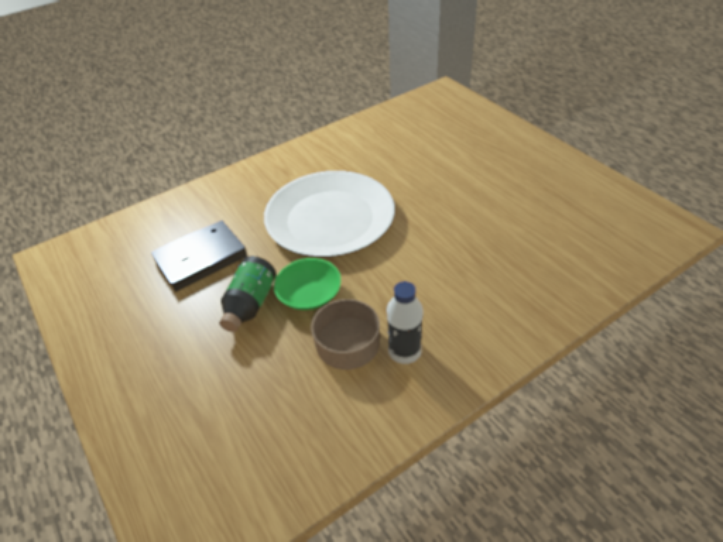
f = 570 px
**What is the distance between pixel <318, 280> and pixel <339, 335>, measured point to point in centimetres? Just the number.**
12.3

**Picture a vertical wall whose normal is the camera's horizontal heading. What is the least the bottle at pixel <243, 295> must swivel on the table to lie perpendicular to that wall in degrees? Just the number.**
19

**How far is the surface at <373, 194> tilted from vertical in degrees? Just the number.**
63

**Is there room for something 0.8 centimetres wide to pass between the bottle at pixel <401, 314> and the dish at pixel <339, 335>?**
yes

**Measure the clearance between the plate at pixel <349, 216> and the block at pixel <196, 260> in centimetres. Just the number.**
4.9

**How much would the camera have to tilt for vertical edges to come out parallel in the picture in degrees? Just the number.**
46

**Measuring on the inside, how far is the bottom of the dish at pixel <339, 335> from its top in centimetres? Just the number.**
4.1

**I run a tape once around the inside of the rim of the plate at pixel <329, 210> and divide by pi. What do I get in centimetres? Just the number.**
23.3

